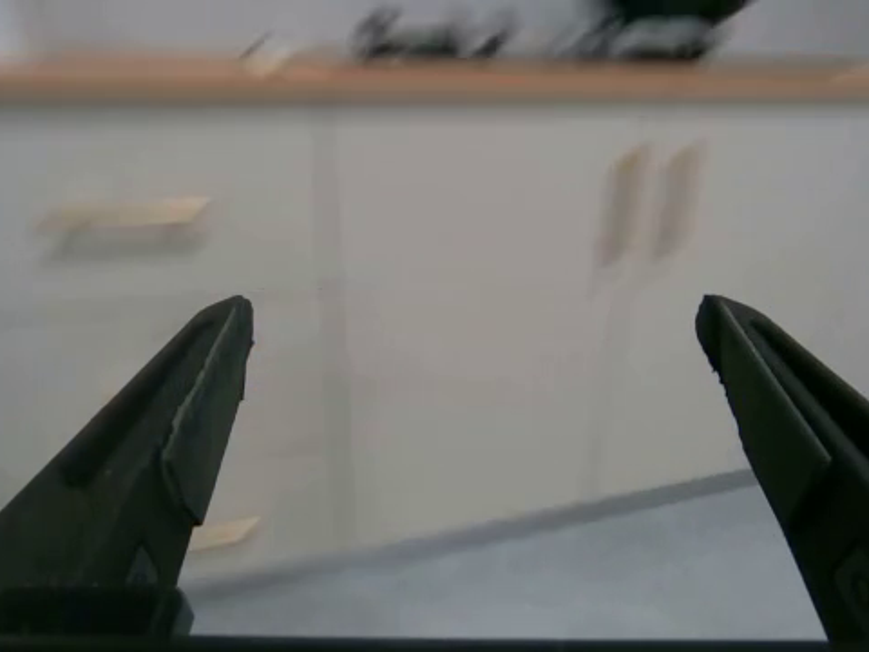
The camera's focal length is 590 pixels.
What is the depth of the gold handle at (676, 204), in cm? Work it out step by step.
Physical size ≈ 15.7 cm
Opposite edges: (668, 256), (687, 147)
Size in the image = √((687 - 668)² + (256 - 147)²) = 111 px
Distance from the camera = focal length × physical size / size in the image = 590 × 15.7 / 111 = 83.5 cm
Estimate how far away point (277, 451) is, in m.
0.820
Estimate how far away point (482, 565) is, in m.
1.033
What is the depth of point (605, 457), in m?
1.055
